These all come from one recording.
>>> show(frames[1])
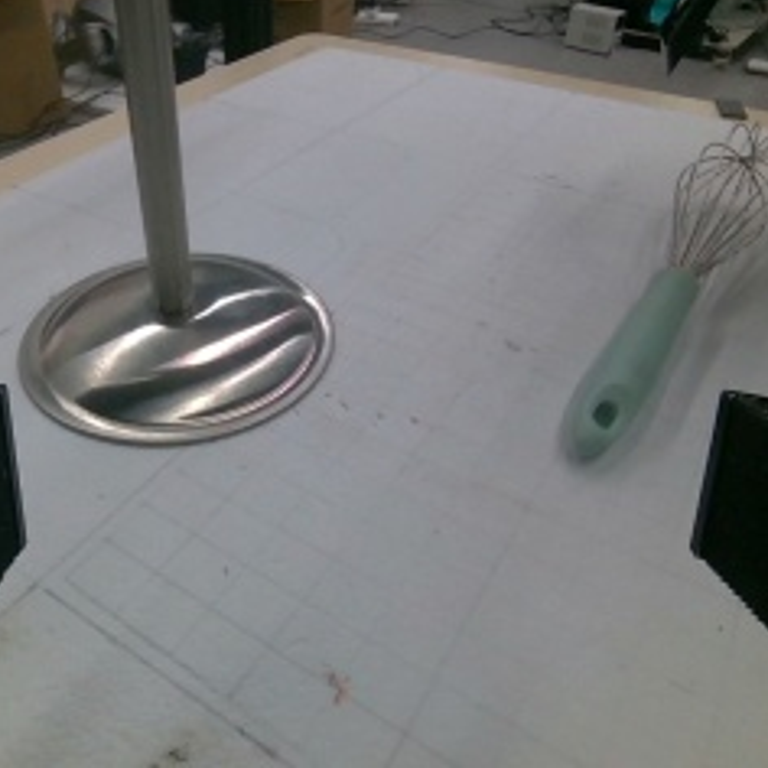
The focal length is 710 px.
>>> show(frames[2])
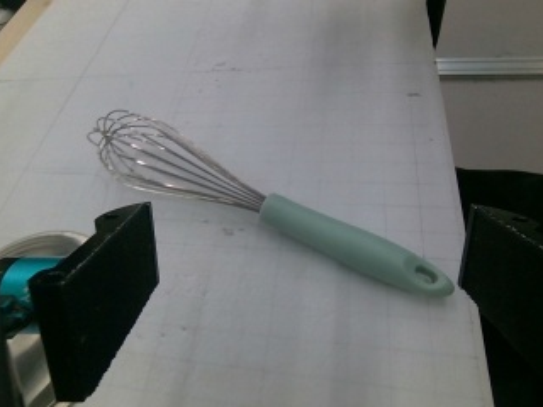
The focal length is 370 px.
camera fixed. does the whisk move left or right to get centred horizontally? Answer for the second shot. right
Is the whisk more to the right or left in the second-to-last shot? right
